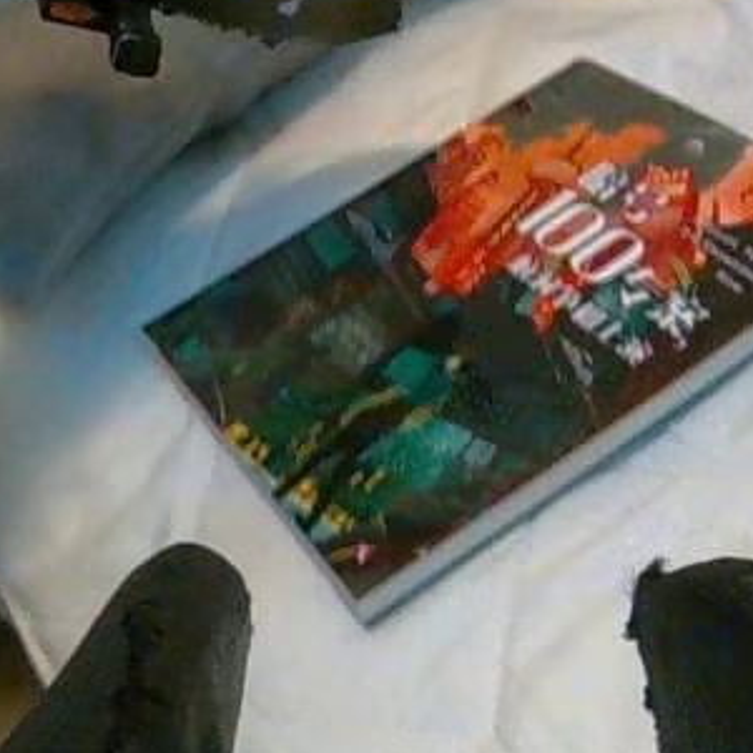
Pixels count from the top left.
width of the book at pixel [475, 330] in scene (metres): 0.21
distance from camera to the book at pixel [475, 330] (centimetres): 34
